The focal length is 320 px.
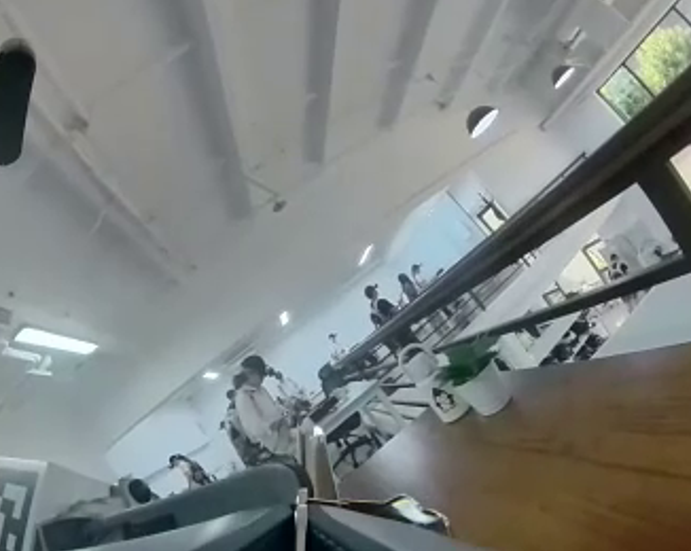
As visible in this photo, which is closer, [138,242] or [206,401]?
[138,242]

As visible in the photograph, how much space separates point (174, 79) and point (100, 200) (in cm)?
121.1

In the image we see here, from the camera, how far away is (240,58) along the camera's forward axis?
2.700 metres

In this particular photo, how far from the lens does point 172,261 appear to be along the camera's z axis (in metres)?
3.811

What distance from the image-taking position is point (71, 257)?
260.1 cm

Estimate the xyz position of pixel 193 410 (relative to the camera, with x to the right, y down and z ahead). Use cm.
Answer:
(-220.4, 191.0, 403.8)

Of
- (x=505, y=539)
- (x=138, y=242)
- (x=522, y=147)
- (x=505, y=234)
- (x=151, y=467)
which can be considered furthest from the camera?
(x=522, y=147)

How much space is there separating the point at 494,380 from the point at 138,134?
3137 mm

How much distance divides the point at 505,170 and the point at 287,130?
3.592 metres

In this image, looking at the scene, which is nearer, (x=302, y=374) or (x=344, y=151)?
(x=302, y=374)

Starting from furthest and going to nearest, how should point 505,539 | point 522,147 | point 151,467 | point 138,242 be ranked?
point 522,147
point 151,467
point 138,242
point 505,539

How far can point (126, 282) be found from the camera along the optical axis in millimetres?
3504

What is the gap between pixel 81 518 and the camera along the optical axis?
0.287 ft

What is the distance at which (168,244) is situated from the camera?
3.655 metres

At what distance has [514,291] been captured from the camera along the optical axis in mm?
4588

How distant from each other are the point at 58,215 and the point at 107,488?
325.4 centimetres

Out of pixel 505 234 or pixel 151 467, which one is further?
pixel 151 467

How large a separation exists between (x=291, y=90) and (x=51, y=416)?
5.394 m

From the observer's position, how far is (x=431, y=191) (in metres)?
4.950

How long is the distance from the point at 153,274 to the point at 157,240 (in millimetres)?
749

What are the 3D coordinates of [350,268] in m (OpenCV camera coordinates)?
(0.075, -0.107, 4.502)

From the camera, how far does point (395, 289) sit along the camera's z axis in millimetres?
4829

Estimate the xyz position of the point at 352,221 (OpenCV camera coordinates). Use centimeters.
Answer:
(10.9, -76.6, 462.6)
